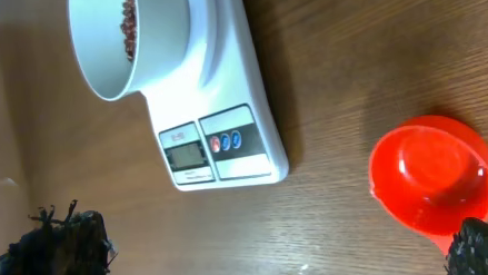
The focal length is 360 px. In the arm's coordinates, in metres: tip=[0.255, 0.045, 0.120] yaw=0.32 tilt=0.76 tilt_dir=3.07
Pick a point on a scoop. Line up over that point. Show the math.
Scoop: at (432, 161)
Where the gripper would land: (437, 144)
Gap right in the picture ≈ -0.003 m
Gap up in the picture ≈ -0.011 m
Picture right, in the arm's axes = (cos(yaw), sin(yaw)) = (cos(0.32), sin(0.32)) = (0.949, 0.315)
Picture up, in the arm's axes = (-sin(yaw), cos(yaw)) = (-0.315, 0.949)
Move = gap right × picture right + gap up × picture up = -0.003 × (0.949, 0.315) + (-0.011) × (-0.315, 0.949) = (0.001, -0.011) m
Goal = tip + move = (0.255, 0.045) + (0.001, -0.011) = (0.256, 0.034) m
Distance to move = √(0.001² + (-0.011)²) = 0.011 m
Lined up before moving (within 0.02 m)? 0.011 < 0.02, so yes
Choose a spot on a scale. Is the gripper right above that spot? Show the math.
Scale: at (217, 136)
Where the gripper would land: (437, 144)
Gap right in the picture ≈ -0.173 m
Gap up in the picture ≈ -0.026 m, ignoring height (the point only appears above the landing spot because of the viewpoint)
Picture right, in the arm's axes = (cos(yaw), sin(yaw)) = (cos(0.32), sin(0.32)) = (0.949, 0.315)
Picture up, in the arm's axes = (-sin(yaw), cos(yaw)) = (-0.315, 0.949)
Move = gap right × picture right + gap up × picture up = -0.173 × (0.949, 0.315) + (-0.026) × (-0.315, 0.949) = (-0.156, -0.079) m
Goal = tip + move = (0.255, 0.045) + (-0.156, -0.079) = (0.099, -0.034) m
Distance to move = √((-0.156)² + (-0.079)²) = 0.175 m
Lined up (within 0.02 m)? 0.175 ≥ 0.02, so no
